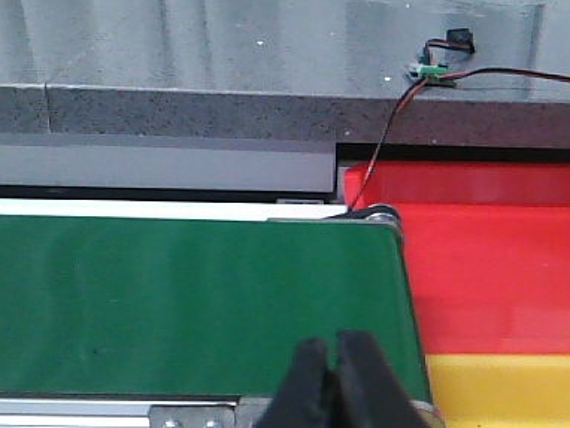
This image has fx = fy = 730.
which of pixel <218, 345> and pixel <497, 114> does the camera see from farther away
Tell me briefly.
For pixel <218, 345> versus pixel <497, 114>, the deeper object is pixel <497, 114>.
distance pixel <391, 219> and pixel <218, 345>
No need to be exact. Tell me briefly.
distance from pixel <391, 219> to pixel <218, 345> is roughly 149 millimeters
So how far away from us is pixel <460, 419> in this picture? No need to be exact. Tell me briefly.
The estimated depth of pixel <460, 419> from the camera is 373 millimeters.
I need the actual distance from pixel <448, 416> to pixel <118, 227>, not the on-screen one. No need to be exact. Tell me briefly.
A string stretched from pixel <448, 416> to pixel <118, 227> would measure 204 millimeters.
